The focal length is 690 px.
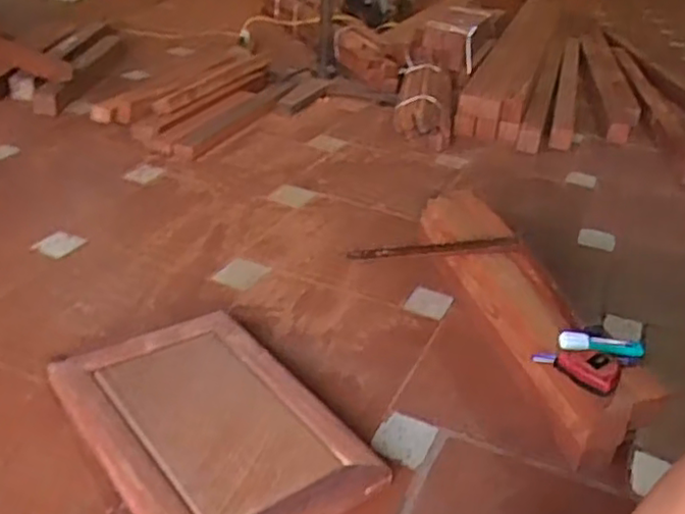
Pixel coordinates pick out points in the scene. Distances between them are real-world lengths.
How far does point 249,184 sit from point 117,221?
0.919ft

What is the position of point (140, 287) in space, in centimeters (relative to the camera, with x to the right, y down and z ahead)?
(-30.8, 4.6, 109.5)

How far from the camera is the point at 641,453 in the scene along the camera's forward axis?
0.841 meters

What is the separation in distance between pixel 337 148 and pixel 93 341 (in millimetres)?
855

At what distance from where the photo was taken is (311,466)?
77.3cm

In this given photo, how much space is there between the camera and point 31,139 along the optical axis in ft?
5.087

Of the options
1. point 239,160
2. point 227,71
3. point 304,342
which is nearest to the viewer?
point 304,342

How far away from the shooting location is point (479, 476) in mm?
797

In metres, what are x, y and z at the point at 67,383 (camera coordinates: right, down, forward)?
(-0.326, 0.152, 0.866)

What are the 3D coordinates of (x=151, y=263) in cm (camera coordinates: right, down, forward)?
(-30.7, 1.0, 115.3)

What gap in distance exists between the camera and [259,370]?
2.978 ft

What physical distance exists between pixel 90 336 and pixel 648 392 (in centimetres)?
73.3

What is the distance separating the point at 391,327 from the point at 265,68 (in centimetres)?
117.0

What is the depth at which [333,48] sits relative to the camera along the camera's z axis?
2022mm

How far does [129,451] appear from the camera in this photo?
77.1 centimetres

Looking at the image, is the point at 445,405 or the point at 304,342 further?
the point at 304,342

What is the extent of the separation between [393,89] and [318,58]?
255mm

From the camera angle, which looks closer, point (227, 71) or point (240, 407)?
point (240, 407)

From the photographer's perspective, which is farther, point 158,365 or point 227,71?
point 227,71

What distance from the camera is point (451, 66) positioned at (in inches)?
86.13

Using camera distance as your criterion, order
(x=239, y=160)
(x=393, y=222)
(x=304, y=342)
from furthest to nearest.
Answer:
(x=239, y=160), (x=393, y=222), (x=304, y=342)

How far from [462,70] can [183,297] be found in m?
1.446

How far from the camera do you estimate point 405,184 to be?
1.516m
